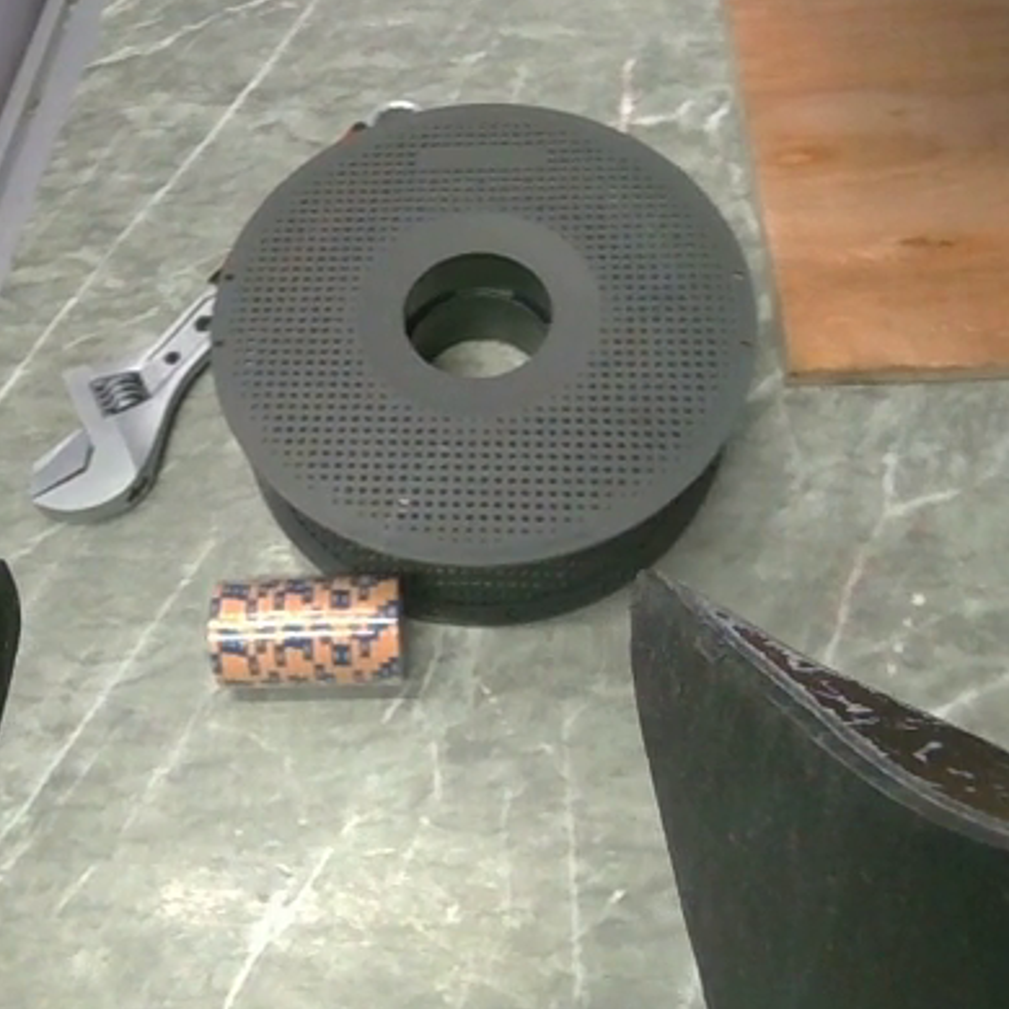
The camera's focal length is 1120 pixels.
Operator: Hey, how wide's the orange-blue chip roll located at [301, 635], in m? Leave out the unit.
Robot: 0.037
Operator: How far off is the orange-blue chip roll located at [301, 635] from whoever took this picture, in m? Leave out the unit.
Robot: 0.394
Operator: How long is the orange-blue chip roll located at [301, 635] from one end to the other, in m? Leave out the unit.
Robot: 0.069
